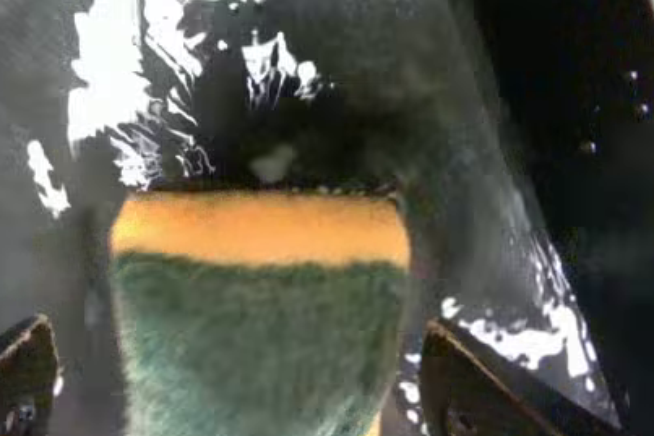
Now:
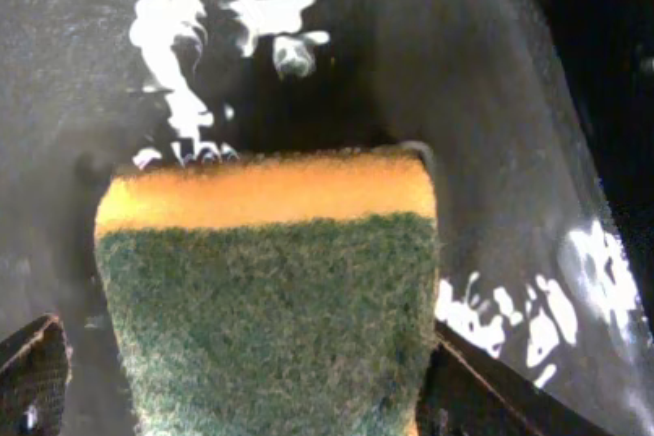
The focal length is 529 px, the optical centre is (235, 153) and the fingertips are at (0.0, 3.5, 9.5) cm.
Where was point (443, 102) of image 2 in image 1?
[418, 155]
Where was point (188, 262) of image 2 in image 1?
[191, 291]
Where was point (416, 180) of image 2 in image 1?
[393, 230]
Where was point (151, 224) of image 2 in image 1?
[161, 250]
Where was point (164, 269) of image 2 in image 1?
[169, 293]
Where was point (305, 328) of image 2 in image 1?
[289, 360]
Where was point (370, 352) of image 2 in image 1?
[343, 383]
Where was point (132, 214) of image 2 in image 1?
[144, 237]
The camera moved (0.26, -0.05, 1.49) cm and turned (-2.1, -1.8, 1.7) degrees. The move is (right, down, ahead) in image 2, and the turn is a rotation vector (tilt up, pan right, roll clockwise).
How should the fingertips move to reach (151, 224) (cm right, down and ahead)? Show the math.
Same point in image 1: (161, 250)
Lens distortion: small
Without the rotation = (161, 250) rotated by (2.1, 1.8, -1.7) degrees = (181, 232)
Disparity in x = 181 − 151 = 30 px
Pixels from centre = 181 − 235 = -54 px
Depth = (focal length × move right − pixels from centre × move ahead) ÷ disparity = (529 × 0.26 − (-54) × 1.49) ÷ 30 = (137.54 − (-80.46)) ÷ 30 = 218 ÷ 30 = 7.3 cm
Right of the camera = (x − centre x) × depth ÷ focal length = (151 − 235) × 7.3 ÷ 529 = -1.2 cm
Down from the camera = (y − centre y) × depth ÷ focal length = (224 − 153) × 7.3 ÷ 529 = 1.0 cm
Offset = (right, down, depth) − fingertips = (-1.2, 1.0, 7.3) − (0.0, 3.5, 9.5) = (-1.2, -2.5, -2.2) cm
Between the fingers? no
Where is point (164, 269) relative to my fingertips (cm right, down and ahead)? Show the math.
Same point in image 1: (169, 293)
Lens distortion: small
Without the rotation = (169, 293) rotated by (2.1, 1.8, -1.7) degrees = (190, 274)
Disparity in x = 190 − 164 = 26 px
Pixels from centre = 190 − 235 = -45 px
Depth = (focal length × move right − pixels from centre × move ahead) ÷ disparity = (529 × 0.26 − (-45) × 1.49) ÷ 26 = (137.54 − (-67.05)) ÷ 26 = 204.59 ÷ 26 = 7.9 cm
Right of the camera = (x − centre x) × depth ÷ focal length = (164 − 235) × 7.9 ÷ 529 = -1.1 cm
Down from the camera = (y − centre y) × depth ÷ focal length = (269 − 153) × 7.9 ÷ 529 = 1.7 cm
Offset = (right, down, depth) − fingertips = (-1.1, 1.7, 7.9) − (0.0, 3.5, 9.5) = (-1.1, -1.8, -1.6) cm
Between the fingers? no
